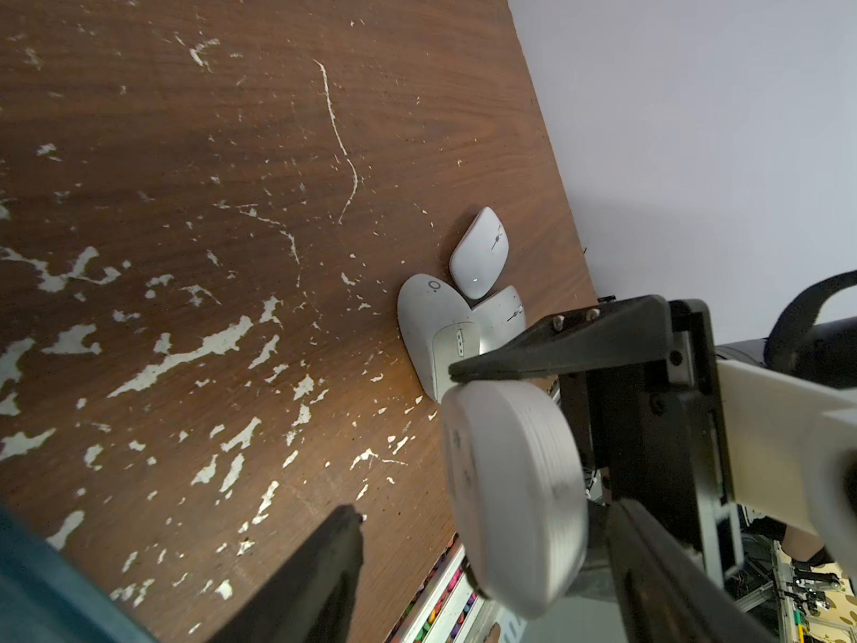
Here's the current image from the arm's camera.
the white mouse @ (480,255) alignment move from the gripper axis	right 0.1 inches and down 1.0 inches
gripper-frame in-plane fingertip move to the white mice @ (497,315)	right 0.8 inches and down 3.2 inches
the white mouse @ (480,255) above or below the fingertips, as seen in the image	above
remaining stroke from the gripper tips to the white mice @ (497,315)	10.9 inches
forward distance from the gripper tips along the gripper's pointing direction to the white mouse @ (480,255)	11.6 inches
